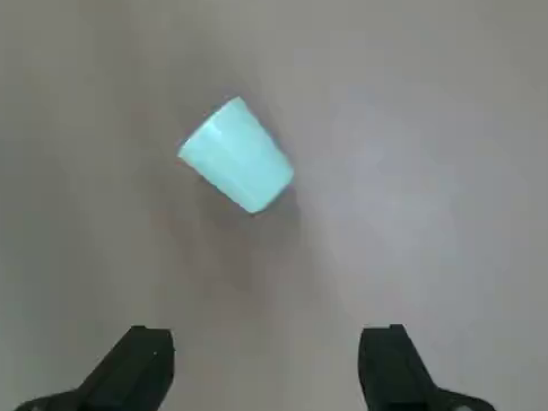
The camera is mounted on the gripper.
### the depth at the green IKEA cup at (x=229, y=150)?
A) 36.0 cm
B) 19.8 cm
A)

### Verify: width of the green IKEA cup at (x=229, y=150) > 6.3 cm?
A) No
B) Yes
B)

